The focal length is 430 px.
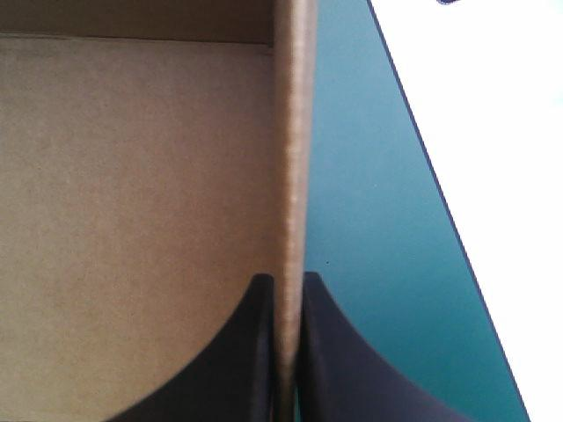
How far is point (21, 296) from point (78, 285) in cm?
2.8

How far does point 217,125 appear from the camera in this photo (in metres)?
0.18

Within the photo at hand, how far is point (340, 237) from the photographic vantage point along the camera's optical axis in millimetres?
249

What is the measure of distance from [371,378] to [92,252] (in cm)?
15.4

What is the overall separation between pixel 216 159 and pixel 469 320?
0.592ft

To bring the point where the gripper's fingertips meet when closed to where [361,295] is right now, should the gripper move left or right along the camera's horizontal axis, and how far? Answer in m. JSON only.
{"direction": "right", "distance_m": 0.045}

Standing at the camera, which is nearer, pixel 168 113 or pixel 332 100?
pixel 168 113

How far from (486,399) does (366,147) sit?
16.6 cm

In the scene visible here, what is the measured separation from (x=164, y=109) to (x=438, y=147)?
0.16 meters

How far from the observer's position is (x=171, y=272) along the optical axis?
0.625 ft

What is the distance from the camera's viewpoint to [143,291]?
0.632 ft

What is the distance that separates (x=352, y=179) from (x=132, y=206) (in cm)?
12.2

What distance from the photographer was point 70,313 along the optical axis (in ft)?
0.64

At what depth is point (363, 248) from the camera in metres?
0.25

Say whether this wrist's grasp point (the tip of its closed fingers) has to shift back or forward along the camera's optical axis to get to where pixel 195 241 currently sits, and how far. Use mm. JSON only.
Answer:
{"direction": "forward", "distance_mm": 66}

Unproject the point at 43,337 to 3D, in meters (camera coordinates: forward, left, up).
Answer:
(0.199, 0.108, -0.067)

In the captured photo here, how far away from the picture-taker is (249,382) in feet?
0.23

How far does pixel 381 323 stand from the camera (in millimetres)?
253

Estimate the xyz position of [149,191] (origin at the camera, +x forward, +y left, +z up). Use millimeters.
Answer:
(186, 56, 0)

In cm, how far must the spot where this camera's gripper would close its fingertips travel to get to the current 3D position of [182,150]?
8.9

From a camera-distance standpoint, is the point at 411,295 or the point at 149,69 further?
the point at 411,295

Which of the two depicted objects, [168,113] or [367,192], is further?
[367,192]

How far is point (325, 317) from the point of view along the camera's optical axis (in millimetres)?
93

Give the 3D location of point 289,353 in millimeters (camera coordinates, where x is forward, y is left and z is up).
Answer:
(93, -2, -35)

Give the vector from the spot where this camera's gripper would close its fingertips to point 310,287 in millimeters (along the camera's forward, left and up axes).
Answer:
(-14, -6, 8)
